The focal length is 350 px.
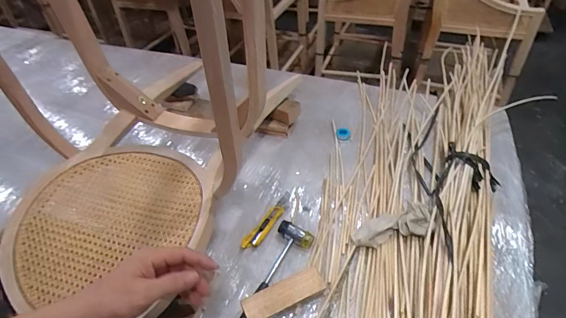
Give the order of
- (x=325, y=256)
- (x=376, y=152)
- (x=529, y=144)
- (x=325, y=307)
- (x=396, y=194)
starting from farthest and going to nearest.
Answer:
(x=529, y=144), (x=376, y=152), (x=396, y=194), (x=325, y=256), (x=325, y=307)

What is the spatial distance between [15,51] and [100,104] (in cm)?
75.5

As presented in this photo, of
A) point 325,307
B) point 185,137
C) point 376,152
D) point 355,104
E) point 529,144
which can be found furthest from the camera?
point 529,144

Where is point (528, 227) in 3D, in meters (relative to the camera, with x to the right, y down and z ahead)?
(0.578, 0.162, 0.815)

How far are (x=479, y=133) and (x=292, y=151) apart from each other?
51.4 cm

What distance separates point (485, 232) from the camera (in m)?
0.711

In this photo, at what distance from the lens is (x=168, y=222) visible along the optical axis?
0.734 meters

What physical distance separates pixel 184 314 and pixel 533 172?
1982 millimetres

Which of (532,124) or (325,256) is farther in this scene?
(532,124)

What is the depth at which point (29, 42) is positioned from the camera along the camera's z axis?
1642mm

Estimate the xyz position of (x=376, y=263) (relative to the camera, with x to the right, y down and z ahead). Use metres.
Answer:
(0.197, 0.220, 0.730)

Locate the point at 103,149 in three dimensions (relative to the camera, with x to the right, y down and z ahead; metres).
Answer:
(-0.462, -0.025, 0.894)

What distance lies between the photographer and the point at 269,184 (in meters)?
0.933

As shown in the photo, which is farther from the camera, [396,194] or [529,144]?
[529,144]

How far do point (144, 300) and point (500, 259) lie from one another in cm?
71.8

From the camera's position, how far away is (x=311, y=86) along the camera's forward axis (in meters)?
1.218

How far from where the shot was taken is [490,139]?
0.951m

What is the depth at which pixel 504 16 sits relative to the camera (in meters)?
1.636

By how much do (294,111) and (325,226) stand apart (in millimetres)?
391

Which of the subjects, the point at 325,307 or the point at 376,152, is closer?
the point at 325,307

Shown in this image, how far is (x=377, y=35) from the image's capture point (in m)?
2.470

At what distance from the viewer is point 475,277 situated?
0.635 m

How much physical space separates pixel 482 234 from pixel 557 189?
1518 millimetres
